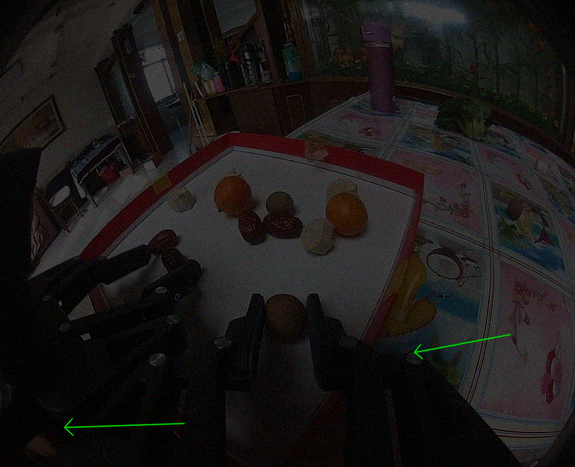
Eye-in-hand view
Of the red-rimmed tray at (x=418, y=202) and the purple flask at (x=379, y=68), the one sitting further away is the purple flask.
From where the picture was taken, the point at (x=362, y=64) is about 924 millimetres away.
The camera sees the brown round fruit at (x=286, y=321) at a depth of 108 millimetres.
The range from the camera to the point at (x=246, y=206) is 188 millimetres.
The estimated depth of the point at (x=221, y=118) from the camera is 1797 millimetres.
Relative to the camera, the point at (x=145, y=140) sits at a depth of 2835 millimetres.
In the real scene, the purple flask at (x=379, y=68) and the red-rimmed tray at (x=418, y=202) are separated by 403 millimetres, point to point.
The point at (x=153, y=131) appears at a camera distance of 2669 millimetres.
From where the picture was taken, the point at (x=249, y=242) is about 170 millimetres away.
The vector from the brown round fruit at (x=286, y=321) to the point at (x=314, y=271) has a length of 51 millimetres.
